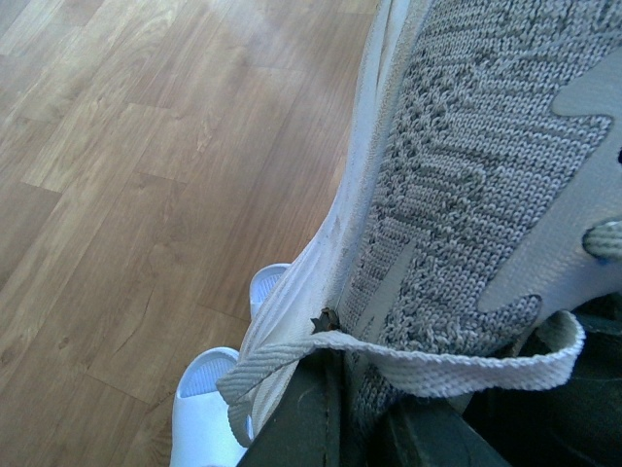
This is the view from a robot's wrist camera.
> Distance from camera to point x=186, y=142: does it exceed 50 cm?
(a) Yes (b) No
(a) Yes
> What is the depth value of point x=425, y=306?
(a) 6.7 cm (b) 4.8 cm
(a) 6.7 cm
> At what distance from the camera does point x=311, y=361 appear?
(a) 7.5 cm (b) 55.5 cm (c) 14.7 cm (d) 28.5 cm
(a) 7.5 cm
> How far is it from point x=462, y=288 over to point x=425, y=306 in centimeters?
0.7 cm
> Pick the farther one: point x=415, y=34 or point x=462, y=288.
(a) point x=415, y=34 (b) point x=462, y=288
(a) point x=415, y=34
